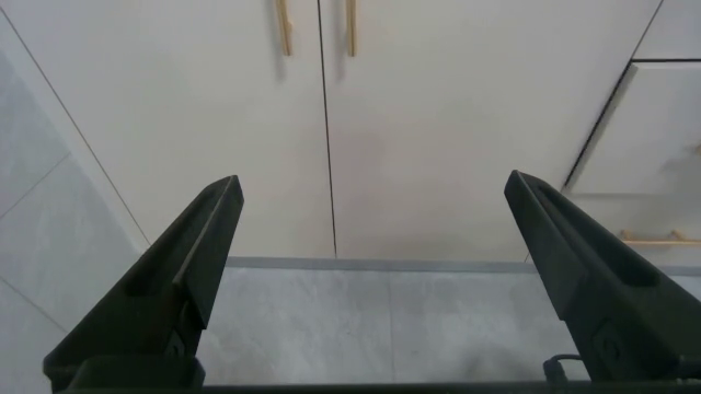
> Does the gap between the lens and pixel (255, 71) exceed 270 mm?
Yep
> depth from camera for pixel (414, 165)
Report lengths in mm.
565 mm
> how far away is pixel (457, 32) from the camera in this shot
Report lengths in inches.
16.7 in
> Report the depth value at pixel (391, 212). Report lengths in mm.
638 mm
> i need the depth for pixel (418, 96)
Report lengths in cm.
48.4 cm
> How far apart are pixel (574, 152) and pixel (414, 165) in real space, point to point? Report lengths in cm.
24.3 cm
